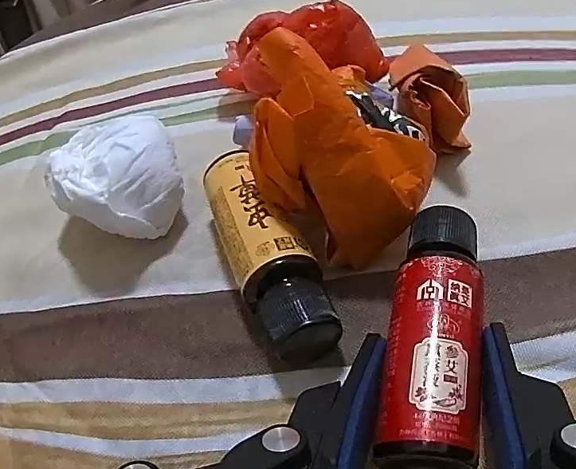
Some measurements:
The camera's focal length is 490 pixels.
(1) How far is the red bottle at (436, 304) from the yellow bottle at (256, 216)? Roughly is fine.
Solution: roughly 57 millimeters
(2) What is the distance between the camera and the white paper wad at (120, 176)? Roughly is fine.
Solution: roughly 155 millimeters
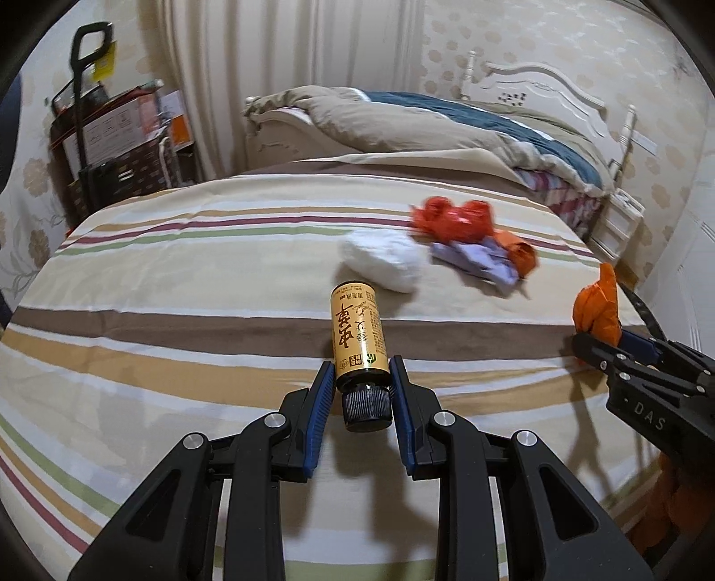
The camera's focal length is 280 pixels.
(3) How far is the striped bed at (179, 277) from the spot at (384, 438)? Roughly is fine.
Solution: roughly 189 millimeters
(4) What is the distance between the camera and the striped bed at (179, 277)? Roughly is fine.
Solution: roughly 186 millimeters
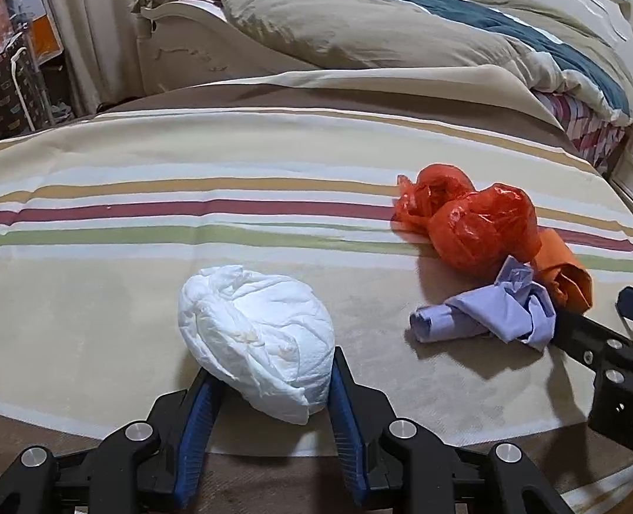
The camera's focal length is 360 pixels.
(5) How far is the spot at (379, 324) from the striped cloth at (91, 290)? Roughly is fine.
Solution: roughly 125 millimeters
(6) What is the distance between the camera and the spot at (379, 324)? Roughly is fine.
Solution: roughly 143 millimeters
